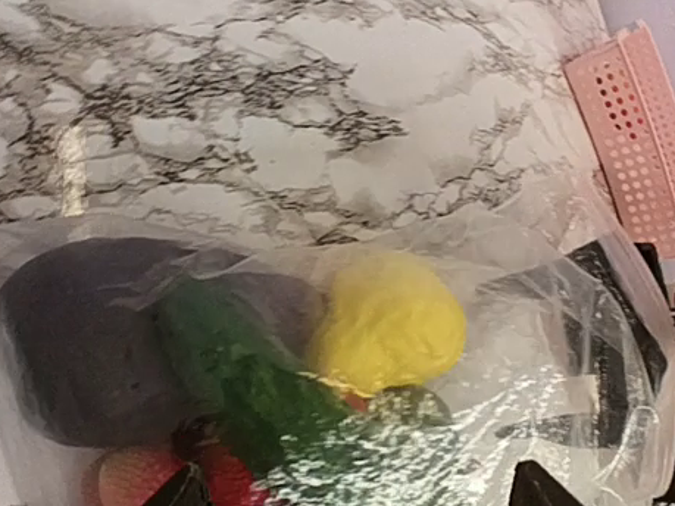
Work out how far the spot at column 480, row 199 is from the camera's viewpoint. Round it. 37cm
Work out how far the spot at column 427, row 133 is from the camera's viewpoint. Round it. 34cm
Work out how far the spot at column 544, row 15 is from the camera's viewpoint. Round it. 52cm
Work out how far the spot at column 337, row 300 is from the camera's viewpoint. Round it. 23cm
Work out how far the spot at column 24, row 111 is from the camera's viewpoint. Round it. 18cm
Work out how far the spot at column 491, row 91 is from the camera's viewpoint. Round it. 41cm
